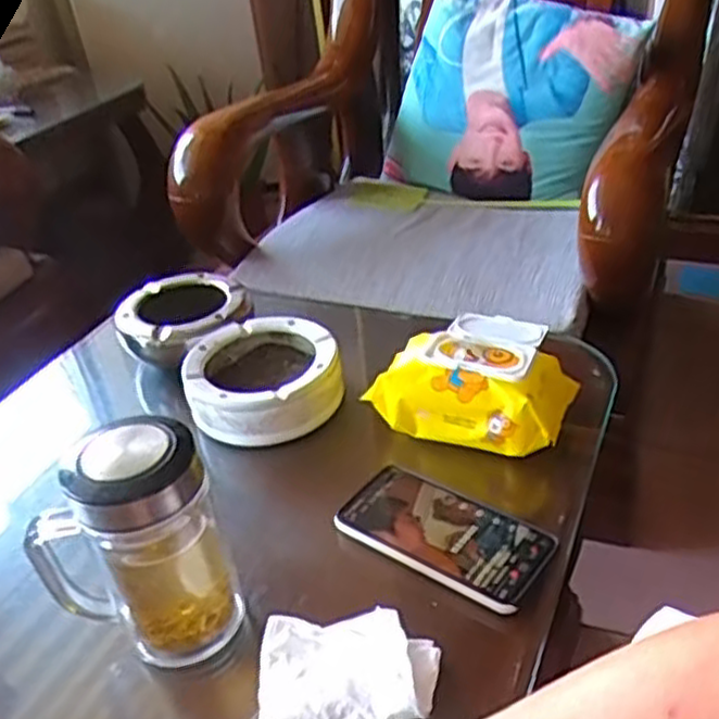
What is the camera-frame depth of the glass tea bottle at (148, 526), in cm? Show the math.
Edge pixels: (107, 424), (181, 668)
Physical span across the line of sight: about 16.5 cm
Span in the image = sqrt((181 - 107)^2 + (668 - 424)^2) = 255 px
Focal length: about 790 px
Depth = focal length * physical span / span in the image = 790 * 16.5 / 255 = 51.1 cm
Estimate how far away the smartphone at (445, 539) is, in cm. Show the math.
Edge pixels: (358, 492), (535, 580)
Physical span across the line of sight: about 15.3 cm
Span in the image = sqrt((535 - 358)^2 + (580 - 492)^2) = 198 px
Depth = focal length * physical span / span in the image = 790 * 15.3 / 198 = 61.0 cm
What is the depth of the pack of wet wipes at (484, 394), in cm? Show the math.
Edge pixels: (379, 373), (567, 411)
Physical span across the line of sight: about 17.4 cm
Span in the image = sqrt((567 - 379)^2 + (411 - 373)^2) = 192 px
Depth = focal length * physical span / span in the image = 790 * 17.4 / 192 = 71.6 cm
